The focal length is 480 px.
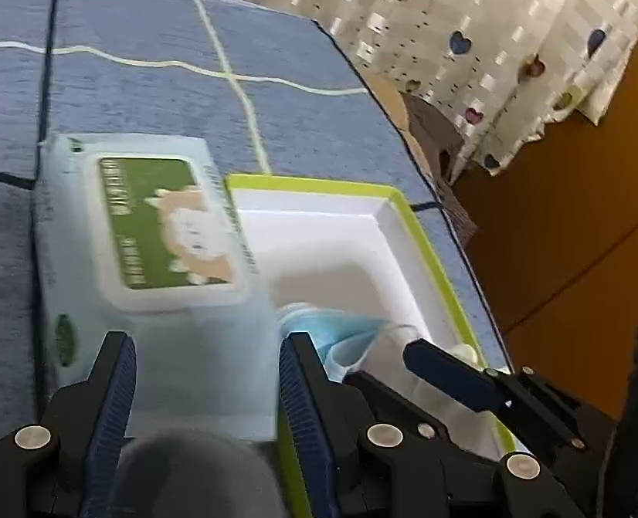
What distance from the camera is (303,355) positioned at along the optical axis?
0.369 feet

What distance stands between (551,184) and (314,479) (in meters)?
1.051

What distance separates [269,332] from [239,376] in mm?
23

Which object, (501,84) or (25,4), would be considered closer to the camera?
(25,4)

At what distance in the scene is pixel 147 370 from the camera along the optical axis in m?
0.169

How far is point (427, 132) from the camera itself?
3.046 feet

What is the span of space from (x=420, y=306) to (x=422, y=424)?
0.561ft

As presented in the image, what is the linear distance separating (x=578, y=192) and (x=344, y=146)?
74.5 cm

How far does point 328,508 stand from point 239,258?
142 millimetres

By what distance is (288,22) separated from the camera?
1.735 ft

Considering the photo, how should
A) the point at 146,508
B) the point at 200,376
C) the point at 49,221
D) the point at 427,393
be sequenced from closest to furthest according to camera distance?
the point at 146,508, the point at 200,376, the point at 49,221, the point at 427,393

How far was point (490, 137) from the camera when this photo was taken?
971mm

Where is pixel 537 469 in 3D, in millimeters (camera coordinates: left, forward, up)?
(-43, 76, -39)

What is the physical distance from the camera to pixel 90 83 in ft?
1.031

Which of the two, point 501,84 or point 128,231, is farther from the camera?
point 501,84

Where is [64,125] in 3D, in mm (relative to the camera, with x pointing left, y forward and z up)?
(170, 280, 91)

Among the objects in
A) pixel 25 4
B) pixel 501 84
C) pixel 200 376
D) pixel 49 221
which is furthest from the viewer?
pixel 501 84

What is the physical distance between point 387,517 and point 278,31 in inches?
21.01

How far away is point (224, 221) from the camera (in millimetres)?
217

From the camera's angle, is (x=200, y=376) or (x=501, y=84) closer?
(x=200, y=376)

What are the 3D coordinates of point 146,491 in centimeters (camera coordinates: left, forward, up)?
(5.6, 14.6, -8.4)

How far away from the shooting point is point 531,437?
20.6 cm

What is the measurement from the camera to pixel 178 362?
0.177m
